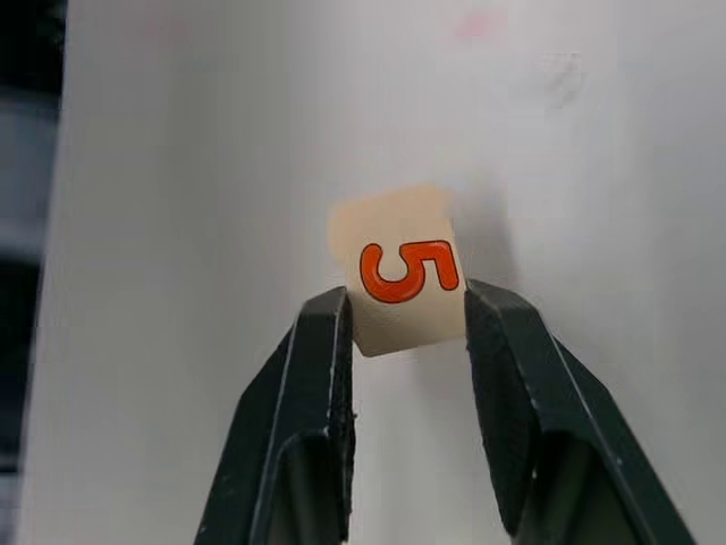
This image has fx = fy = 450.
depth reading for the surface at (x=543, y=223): 12 centimetres
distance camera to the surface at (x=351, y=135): 13 centimetres
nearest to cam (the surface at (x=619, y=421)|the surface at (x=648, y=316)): the surface at (x=619, y=421)
